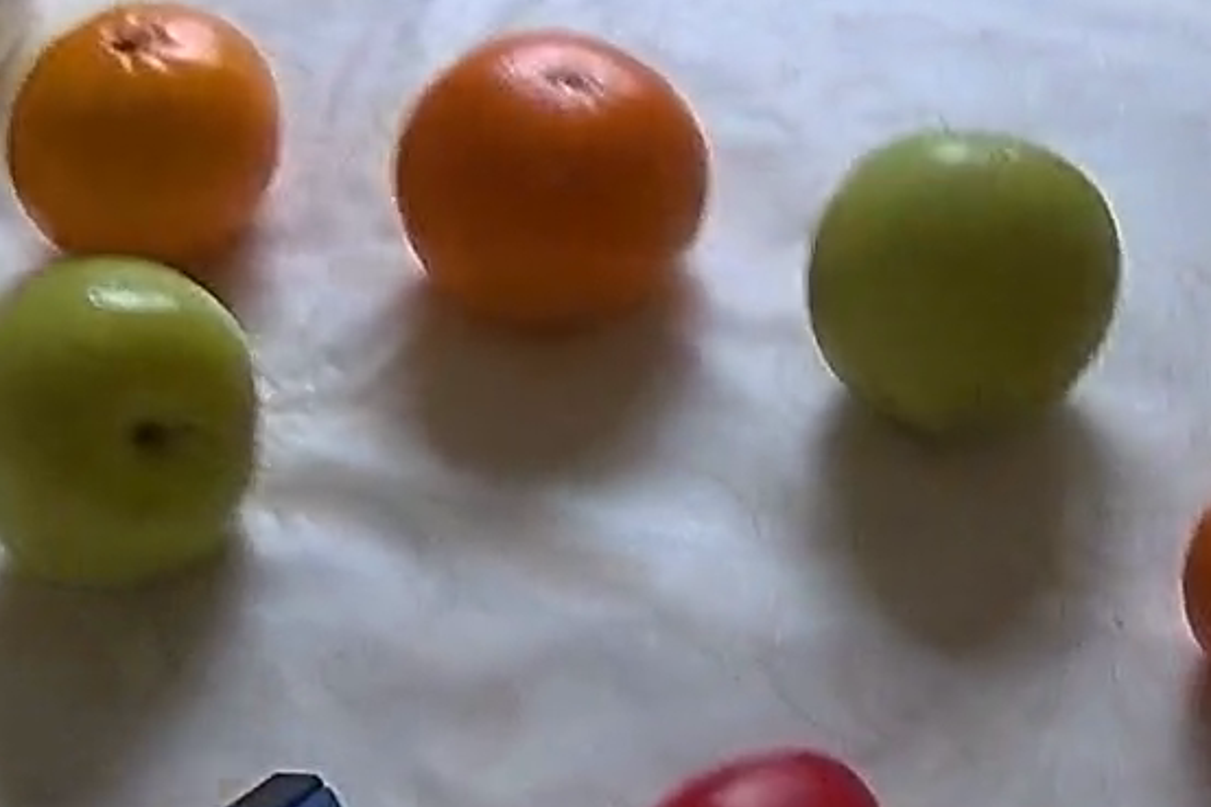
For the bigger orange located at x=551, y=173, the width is 2.2 inches.
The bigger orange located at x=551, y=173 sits 10.8 inches from the camera.
